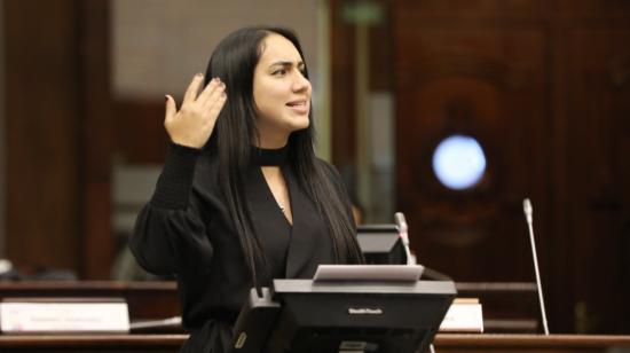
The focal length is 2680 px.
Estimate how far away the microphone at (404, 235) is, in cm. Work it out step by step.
Edges: (398, 211), (412, 264)
True size across the line of sight ~ 16.2 cm
Size in the image = sqrt((412 - 398)**2 + (264 - 211)**2) = 55 px
Distance from the camera = focal length * true size / size in the image = 2680 * 16.2 / 55 = 789.4 cm
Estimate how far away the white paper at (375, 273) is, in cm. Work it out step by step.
Edges: (315, 273), (423, 273)
True size across the line of sight ~ 24.8 cm
Size in the image = 423 - 315 = 108 px
Distance from the camera = focal length * true size / size in the image = 2680 * 24.8 / 108 = 615.4 cm
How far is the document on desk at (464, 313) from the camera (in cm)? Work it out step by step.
Edges: (439, 327), (483, 327)
True size across the line of sight ~ 13.3 cm
Size in the image = 483 - 439 = 44 px
Distance from the camera = focal length * true size / size in the image = 2680 * 13.3 / 44 = 810.1 cm
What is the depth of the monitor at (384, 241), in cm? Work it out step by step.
Edges: (358, 243), (402, 243)
True size across the line of sight ~ 13.5 cm
Size in the image = 402 - 358 = 44 px
Distance from the camera = focal length * true size / size in the image = 2680 * 13.5 / 44 = 822.3 cm
